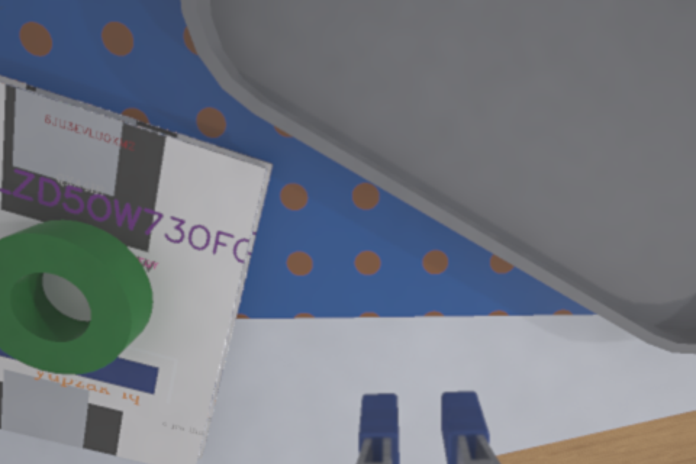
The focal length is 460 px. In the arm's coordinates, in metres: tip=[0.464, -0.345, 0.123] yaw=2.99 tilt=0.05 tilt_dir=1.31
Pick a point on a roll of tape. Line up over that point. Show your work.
Roll of tape: pixel (36, 319)
Where the gripper would land: (406, 276)
Offset right in the picture ~ -0.162 m
Offset up in the picture ~ -0.008 m
Picture right, in the arm's axes = (cos(yaw), sin(yaw)) = (cos(2.99), sin(2.99)) = (-0.989, 0.151)
Picture up, in the arm's axes = (-sin(yaw), cos(yaw)) = (-0.151, -0.989)
Move = offset right * picture right + offset up * picture up = -0.162 * (-0.989, 0.151) + (-0.008) * (-0.151, -0.989) = (0.161, -0.017) m
Goal = tip + move = (0.464, -0.345) + (0.161, -0.017) = (0.625, -0.362) m
Length of the move = sqrt(0.161**2 + (-0.017)**2) = 0.162 m
Lined up before moving (within 0.02 m)? 0.162 >= 0.02, so no
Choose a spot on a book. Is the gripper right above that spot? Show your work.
Book: pixel (150, 213)
Where the gripper would land: (406, 276)
Offset right in the picture ~ -0.110 m
Offset up in the picture ~ 0.036 m
Picture right, in the arm's axes = (cos(yaw), sin(yaw)) = (cos(2.99), sin(2.99)) = (-0.989, 0.151)
Picture up, in the arm's axes = (-sin(yaw), cos(yaw)) = (-0.151, -0.989)
Move = offset right * picture right + offset up * picture up = -0.110 * (-0.989, 0.151) + 0.036 * (-0.151, -0.989) = (0.103, -0.052) m
Goal = tip + move = (0.464, -0.345) + (0.103, -0.052) = (0.567, -0.397) m
Length of the move = sqrt(0.103**2 + (-0.052)**2) = 0.115 m
Lined up (within 0.02 m)? 0.115 >= 0.02, so no
